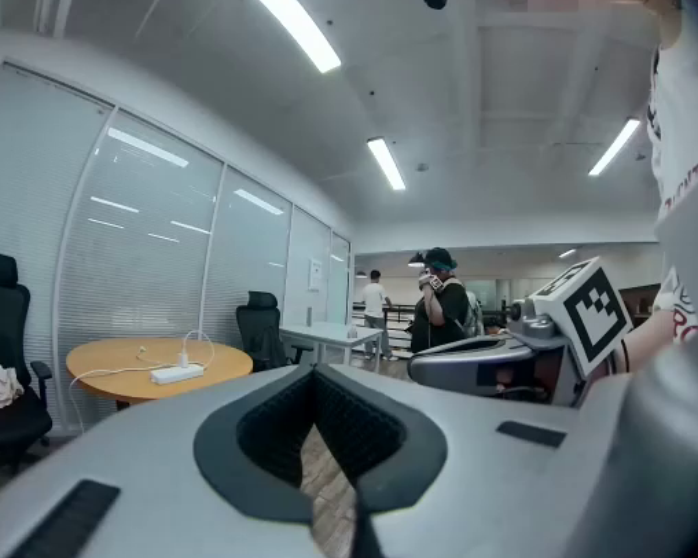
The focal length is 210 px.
Judging by eye, the surface at <155, 337> is 3.6 feet from the camera.
The Euclidean distance from the surface at <330, 319> to the surface at <466, 198> measures 11.7 feet.
The surface at <338, 190> has a depth from the camera of 12.2 feet.
The distance from the camera to the surface at <466, 198> comes out to 12.7 feet.
Relative to the surface at <395, 106>, the surface at <342, 190> is further back by 4.9 feet.
